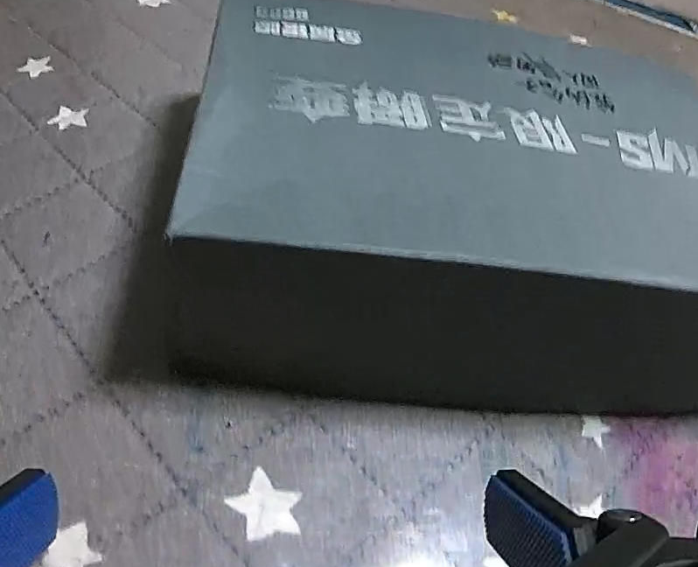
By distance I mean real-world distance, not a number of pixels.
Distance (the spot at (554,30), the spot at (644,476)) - 44 cm
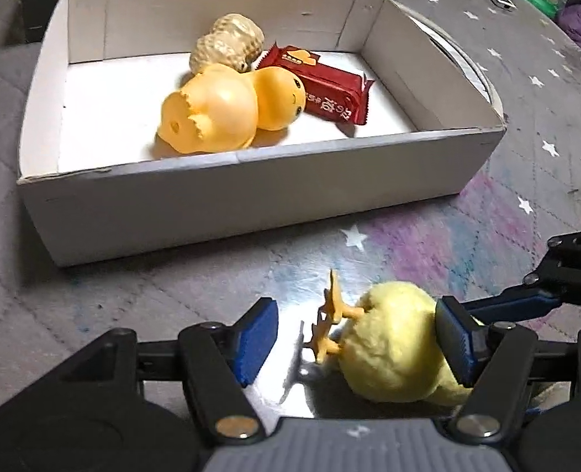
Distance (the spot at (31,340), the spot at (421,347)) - 18 cm
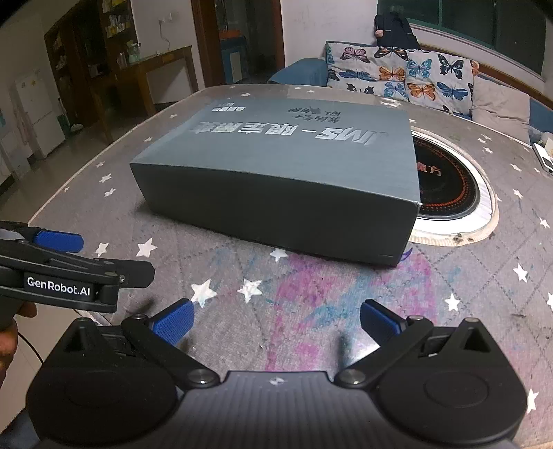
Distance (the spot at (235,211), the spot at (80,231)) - 23 cm
